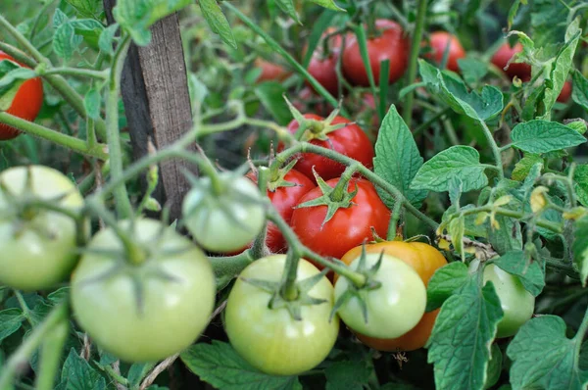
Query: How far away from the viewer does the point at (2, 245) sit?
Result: I'd estimate 0.359 metres.
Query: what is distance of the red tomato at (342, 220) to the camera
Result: 0.528 metres, roughly.
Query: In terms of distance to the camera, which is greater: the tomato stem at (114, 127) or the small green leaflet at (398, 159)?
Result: The small green leaflet is the more distant one.
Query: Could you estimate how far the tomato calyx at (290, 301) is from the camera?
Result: The depth is 0.419 metres.
